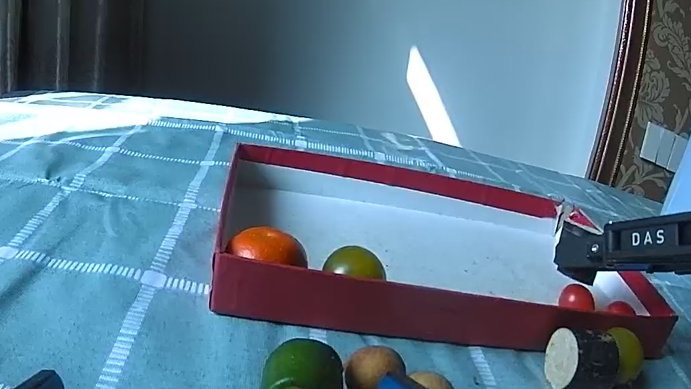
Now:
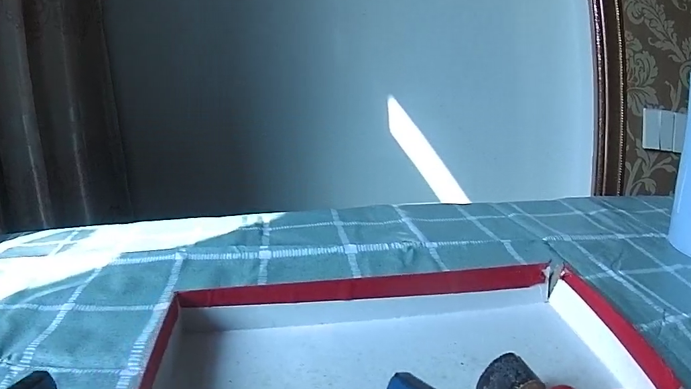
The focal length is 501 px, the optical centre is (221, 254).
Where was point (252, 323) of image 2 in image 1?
[301, 187]
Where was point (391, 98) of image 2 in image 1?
[414, 50]
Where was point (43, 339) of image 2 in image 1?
[93, 170]
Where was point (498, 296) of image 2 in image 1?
[516, 217]
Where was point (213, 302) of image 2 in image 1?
[270, 160]
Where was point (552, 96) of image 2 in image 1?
[565, 87]
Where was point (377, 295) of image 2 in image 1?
[416, 187]
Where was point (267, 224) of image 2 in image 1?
[297, 123]
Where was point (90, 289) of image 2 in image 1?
[134, 140]
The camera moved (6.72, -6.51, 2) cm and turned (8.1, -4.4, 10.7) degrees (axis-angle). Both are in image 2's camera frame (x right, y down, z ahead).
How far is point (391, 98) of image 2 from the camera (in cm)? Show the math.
Match in image 1: (414, 50)
Lens distortion: too large to triangulate
Estimated depth ≈ 107.5 cm
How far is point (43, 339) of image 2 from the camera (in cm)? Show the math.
Match in image 1: (93, 170)
Lens distortion: too large to triangulate
Estimated depth ≈ 39.3 cm
